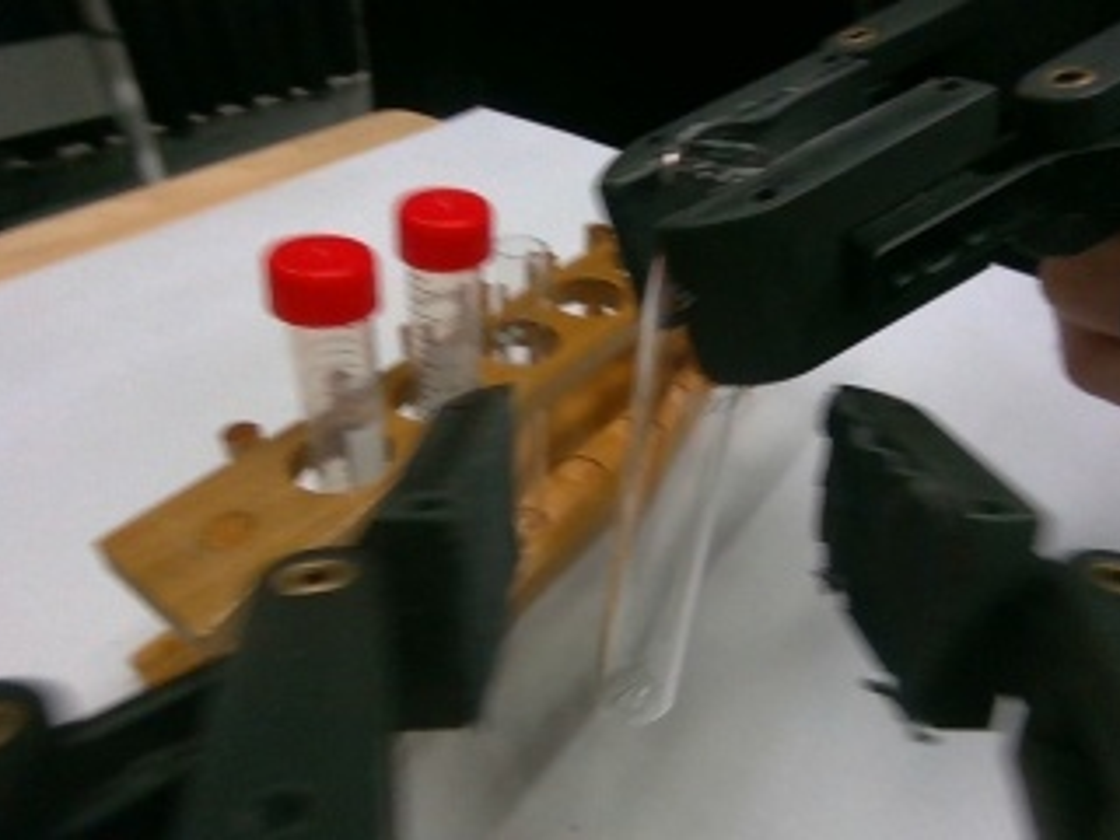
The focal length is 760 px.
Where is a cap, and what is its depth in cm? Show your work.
Location: (320, 267)
Opposite edges: (271, 281), (376, 281)
Apparent size = 376 - 271 = 105 px
True size ~ 1.8 cm
Depth = focal length * true size / apparent size = 760 * 1.8 / 105 = 13.0 cm
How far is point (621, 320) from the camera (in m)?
0.217
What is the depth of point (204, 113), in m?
2.130
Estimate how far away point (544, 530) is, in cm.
24.7
